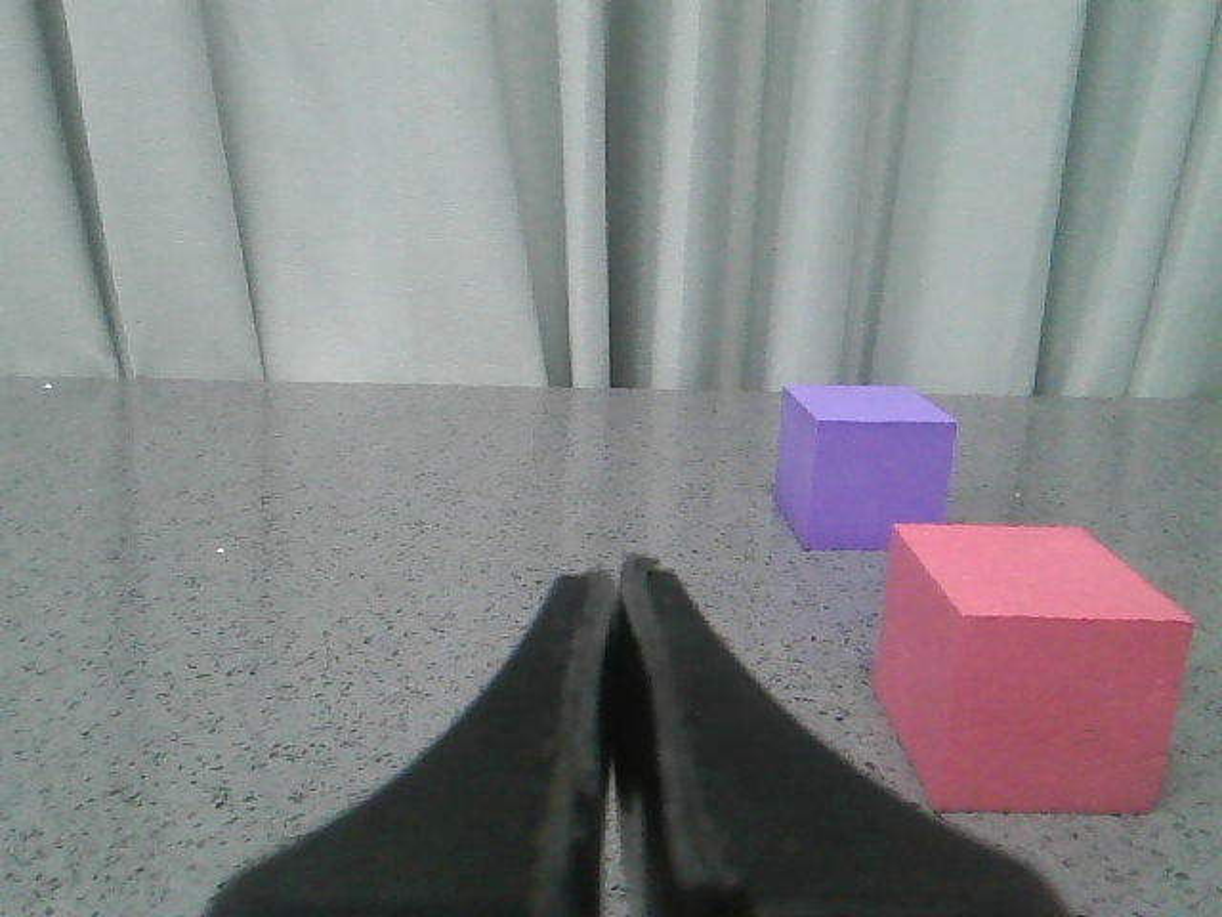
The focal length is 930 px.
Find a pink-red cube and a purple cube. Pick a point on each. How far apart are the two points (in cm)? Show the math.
Pink-red cube: pixel (1028, 669), depth: about 24.1 cm
Purple cube: pixel (867, 449), depth: about 40.0 cm
Offset across the image: about 5.0 cm
Depth offset = 40.0 - 24.1 = 15.9 cm
Total distance = sqrt(offset across the image^2 + depth offset^2) = sqrt(5.0^2 + 15.9^2) = 16.7 cm
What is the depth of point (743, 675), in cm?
9.0
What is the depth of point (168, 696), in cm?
29.4
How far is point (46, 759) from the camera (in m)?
0.264
